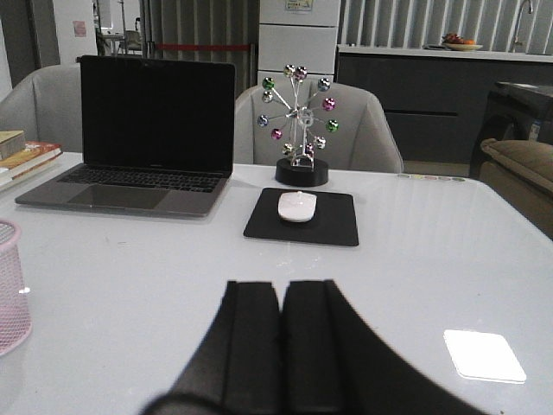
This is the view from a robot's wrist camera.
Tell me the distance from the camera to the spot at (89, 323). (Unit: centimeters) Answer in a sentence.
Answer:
It's roughly 41.9 centimeters from the lens.
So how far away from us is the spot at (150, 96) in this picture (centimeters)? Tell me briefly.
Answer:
Somewhere near 83.1 centimeters.
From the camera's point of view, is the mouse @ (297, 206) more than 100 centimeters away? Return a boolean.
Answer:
False
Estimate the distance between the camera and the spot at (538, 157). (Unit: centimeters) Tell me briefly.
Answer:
Roughly 138.8 centimeters.
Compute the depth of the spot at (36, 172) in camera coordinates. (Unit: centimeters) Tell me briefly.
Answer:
81.0 centimeters, roughly.
